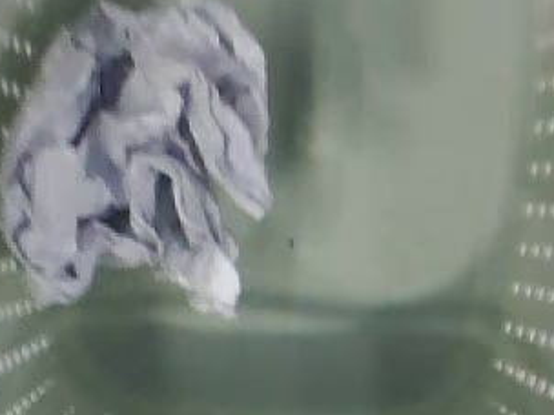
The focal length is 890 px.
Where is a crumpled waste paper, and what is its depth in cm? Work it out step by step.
Pixel: (139, 150)
Endpoints: (6, 145), (264, 158)
Size in pixels = sqrt((264 - 6)^2 + (158 - 145)^2) = 258 px
True size: about 6.1 cm
Depth = focal length * true size / size in pixels = 890 * 6.1 / 258 = 21.0 cm
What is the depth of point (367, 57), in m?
0.247
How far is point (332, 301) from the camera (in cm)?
25.3
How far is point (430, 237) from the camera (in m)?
0.252
